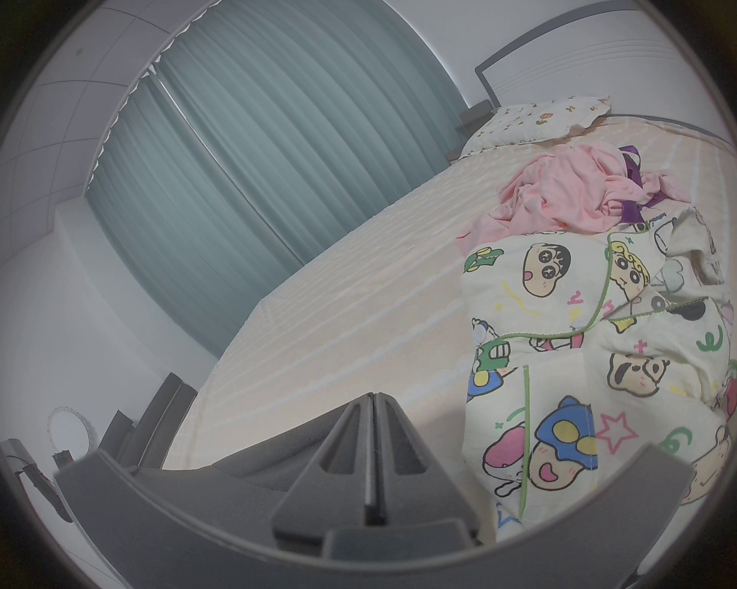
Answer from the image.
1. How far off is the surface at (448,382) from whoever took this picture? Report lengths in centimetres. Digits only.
17
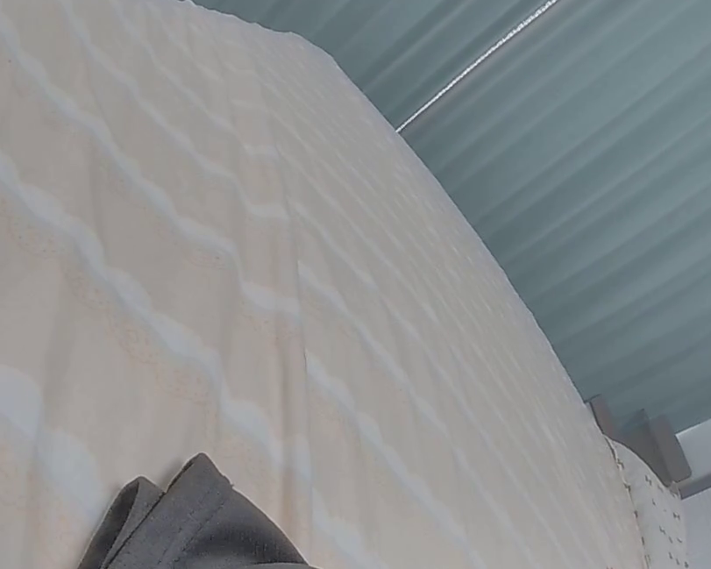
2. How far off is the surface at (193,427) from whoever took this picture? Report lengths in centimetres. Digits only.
16
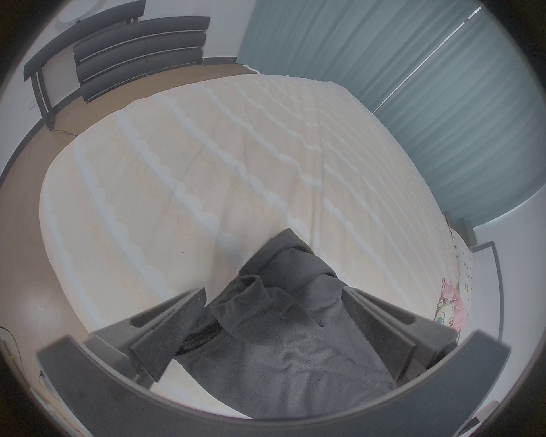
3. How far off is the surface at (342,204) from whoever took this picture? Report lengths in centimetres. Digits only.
24
